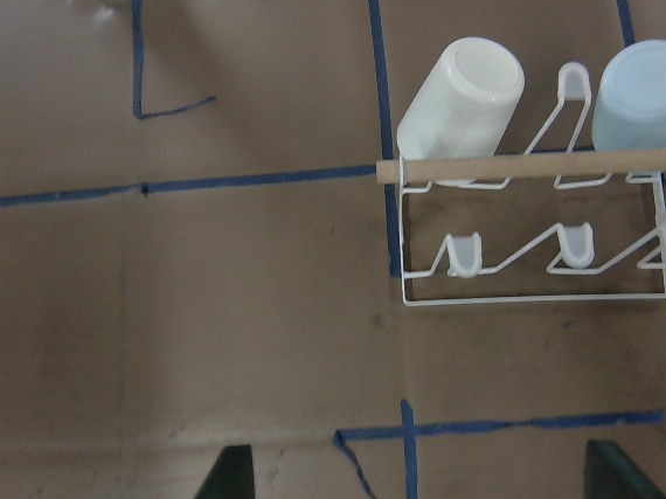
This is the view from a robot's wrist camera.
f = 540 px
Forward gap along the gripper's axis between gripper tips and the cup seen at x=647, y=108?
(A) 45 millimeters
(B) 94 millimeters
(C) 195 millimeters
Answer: (C)
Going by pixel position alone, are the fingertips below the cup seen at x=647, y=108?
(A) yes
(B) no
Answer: (A)
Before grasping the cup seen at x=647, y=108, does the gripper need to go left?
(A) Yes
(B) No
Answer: (B)
